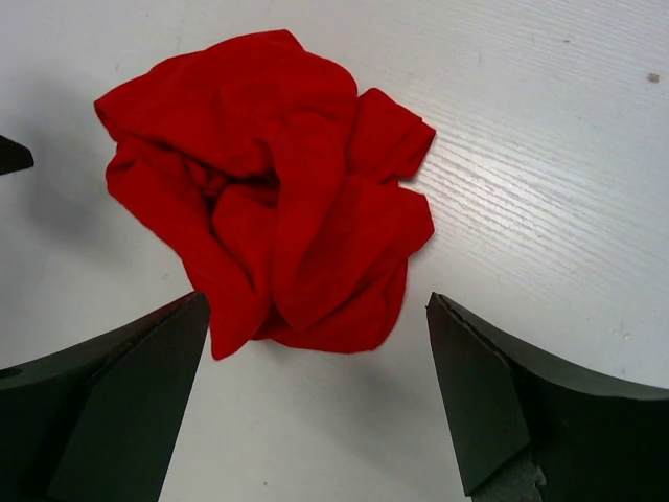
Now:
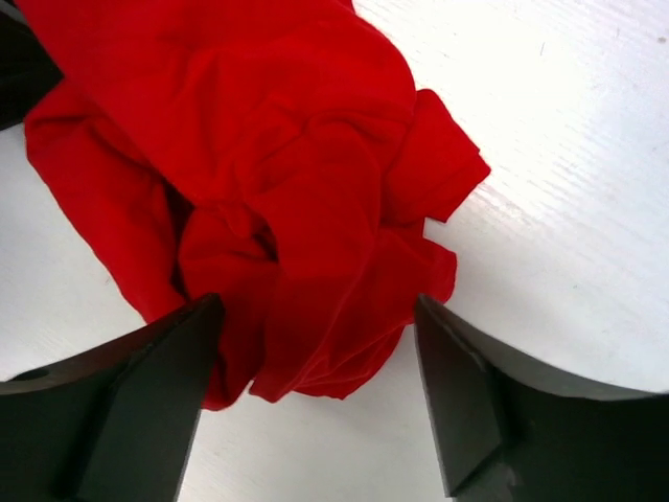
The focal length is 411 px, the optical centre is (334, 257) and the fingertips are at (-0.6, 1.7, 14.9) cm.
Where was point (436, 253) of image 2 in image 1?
[407, 195]
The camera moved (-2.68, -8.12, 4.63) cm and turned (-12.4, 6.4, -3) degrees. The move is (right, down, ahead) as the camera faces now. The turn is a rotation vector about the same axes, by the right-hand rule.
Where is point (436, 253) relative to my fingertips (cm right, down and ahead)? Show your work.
In image 1: (407, 195)
Lens distortion: small
With the camera's turn undone = (407, 195) rotated by (12.4, -6.4, 3) degrees = (369, 104)
Shift in y = 104 - 253 = -149 px
Pixels from centre = 104 - 257 = -153 px
Depth = (focal length * move down - pixels from centre * move ahead) / shift = (411 * (-8.12) - (-153) * 4.63) / (-149) = (-3337.32 - (-708.39)) / (-149) = -2628.93 / (-149) = 17.6 cm
Right of the camera = (x - centre x) * depth / focal length = (436 - 334) * 17.6 / 411 = 4.4 cm
Down from the camera = (y - centre y) * depth / focal length = (253 - 257) * 17.6 / 411 = -0.2 cm
Offset = (right, down, depth) - fingertips = (4.4, -0.2, 17.6) - (-0.6, 1.7, 14.9) = (5.0, -1.9, 2.7) cm
Between the fingers? no
